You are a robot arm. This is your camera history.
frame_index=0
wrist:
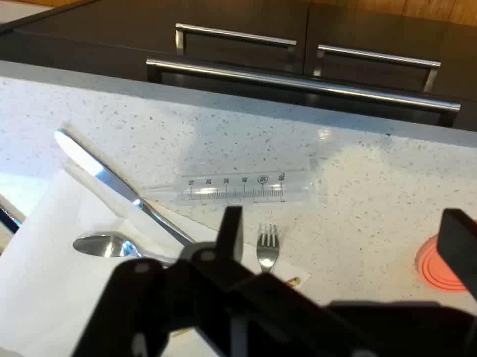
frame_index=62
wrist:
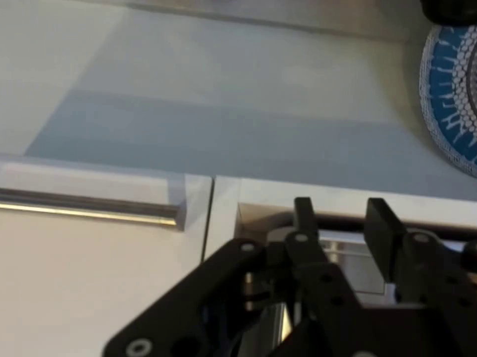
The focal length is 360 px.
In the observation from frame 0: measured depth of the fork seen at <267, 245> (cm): 39.8
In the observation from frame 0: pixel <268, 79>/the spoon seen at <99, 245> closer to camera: pixel <268, 79>
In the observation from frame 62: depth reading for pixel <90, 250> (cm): 27.5
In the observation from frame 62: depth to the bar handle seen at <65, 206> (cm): 26.0
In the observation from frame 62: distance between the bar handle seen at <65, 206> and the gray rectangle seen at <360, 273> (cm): 21.6
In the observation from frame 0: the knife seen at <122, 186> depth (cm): 39.2
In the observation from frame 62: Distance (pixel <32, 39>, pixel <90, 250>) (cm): 62.7
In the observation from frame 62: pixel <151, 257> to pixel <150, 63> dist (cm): 54.2
